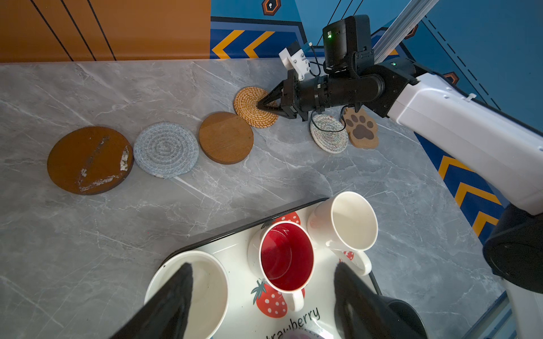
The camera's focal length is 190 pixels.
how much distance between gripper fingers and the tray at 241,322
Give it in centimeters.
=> Approx. 26.0 cm
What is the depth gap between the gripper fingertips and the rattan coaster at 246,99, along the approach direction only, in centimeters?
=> Approx. 39.8 cm
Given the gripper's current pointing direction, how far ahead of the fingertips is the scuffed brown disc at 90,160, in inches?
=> Approx. 8.5 in
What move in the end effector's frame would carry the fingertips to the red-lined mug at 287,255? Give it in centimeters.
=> Right: 4.1 cm / down: 19.0 cm / forward: 16.9 cm
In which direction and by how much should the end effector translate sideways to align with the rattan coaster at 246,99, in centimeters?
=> Left: 3.6 cm
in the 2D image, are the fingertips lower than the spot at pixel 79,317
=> No
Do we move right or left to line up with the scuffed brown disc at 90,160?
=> Left
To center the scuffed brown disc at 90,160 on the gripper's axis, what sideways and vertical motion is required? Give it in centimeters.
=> Left: 27.2 cm / down: 3.9 cm
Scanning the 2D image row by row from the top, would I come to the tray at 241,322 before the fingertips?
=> No
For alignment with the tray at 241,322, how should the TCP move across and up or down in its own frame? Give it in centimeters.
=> Left: 3.3 cm / down: 23.9 cm
